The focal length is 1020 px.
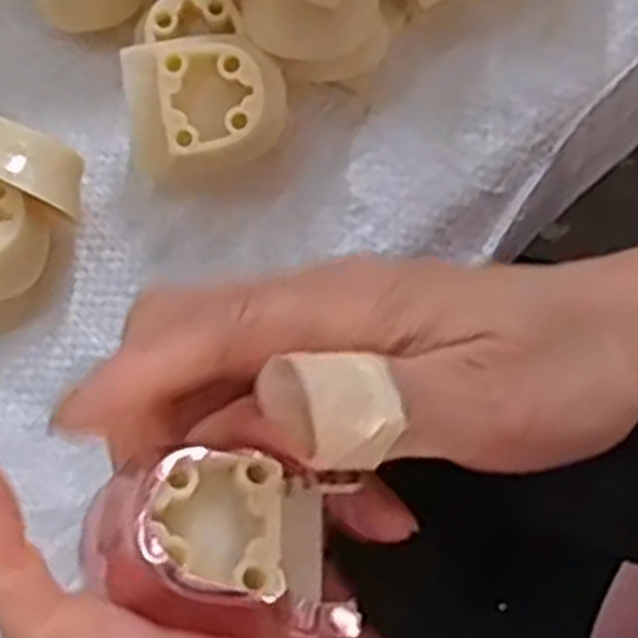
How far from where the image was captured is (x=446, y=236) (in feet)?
1.091

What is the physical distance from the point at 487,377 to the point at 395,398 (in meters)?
0.022

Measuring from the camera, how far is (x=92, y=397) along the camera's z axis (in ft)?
0.673

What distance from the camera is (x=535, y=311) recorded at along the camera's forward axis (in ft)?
0.740

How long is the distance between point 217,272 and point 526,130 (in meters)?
0.112

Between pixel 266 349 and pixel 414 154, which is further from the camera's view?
pixel 414 154

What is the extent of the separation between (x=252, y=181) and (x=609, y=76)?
4.99 inches

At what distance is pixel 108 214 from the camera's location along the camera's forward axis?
1.021 feet

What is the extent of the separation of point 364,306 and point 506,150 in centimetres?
14.2

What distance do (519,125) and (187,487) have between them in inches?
7.39

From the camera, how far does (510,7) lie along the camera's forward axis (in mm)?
342

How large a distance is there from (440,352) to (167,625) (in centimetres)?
7.8

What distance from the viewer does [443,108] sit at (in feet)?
1.100

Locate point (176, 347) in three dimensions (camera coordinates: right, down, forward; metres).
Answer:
(-0.030, 0.006, 0.208)

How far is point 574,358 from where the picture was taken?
22.3 centimetres

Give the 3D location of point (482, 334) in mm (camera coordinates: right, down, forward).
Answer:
(33, 3, 216)

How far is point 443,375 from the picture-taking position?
8.19 inches

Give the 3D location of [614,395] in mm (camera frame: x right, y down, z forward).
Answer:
(62, 16, 226)

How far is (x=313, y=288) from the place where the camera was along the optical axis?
217mm
